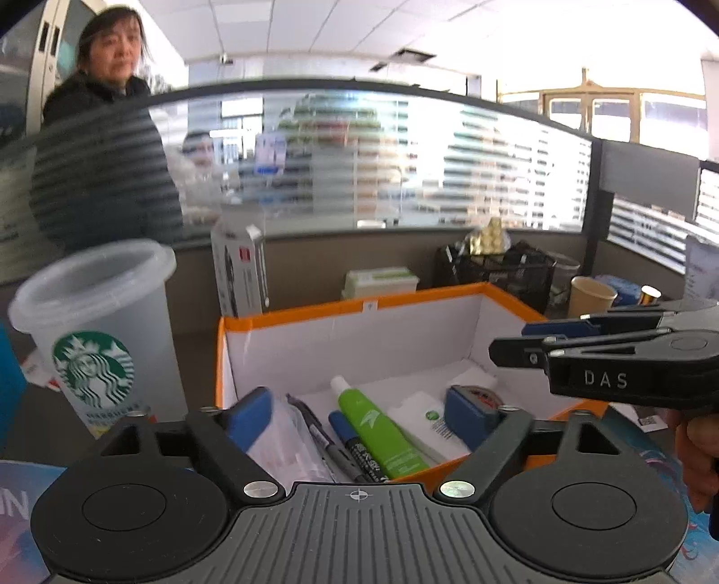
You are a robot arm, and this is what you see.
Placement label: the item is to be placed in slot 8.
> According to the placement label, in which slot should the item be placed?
The item should be placed in slot 8.
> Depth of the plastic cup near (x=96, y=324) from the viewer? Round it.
I'd estimate 18 centimetres.
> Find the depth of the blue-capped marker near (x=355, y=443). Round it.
It's 27 centimetres away.
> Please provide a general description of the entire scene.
The photo shows an office desk with a white, orange-rimmed box holding pens, a green tube and other small items, viewed past the dark jaws of a gripper. A translucent Starbucks cup stands to the left, and a black basket and a paper cup are among the items behind the box. A person in dark clothing is visible beyond the desk partition, with bright windows in the background.
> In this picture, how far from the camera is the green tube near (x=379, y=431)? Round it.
Roughly 28 centimetres from the viewpoint.
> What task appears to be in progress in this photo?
A gripper appears to be handling or sorting small items in a box on a desk.
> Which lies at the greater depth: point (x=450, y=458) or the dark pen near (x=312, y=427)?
The dark pen near (x=312, y=427) is deeper.
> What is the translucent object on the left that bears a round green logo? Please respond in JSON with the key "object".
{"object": "plastic cup"}
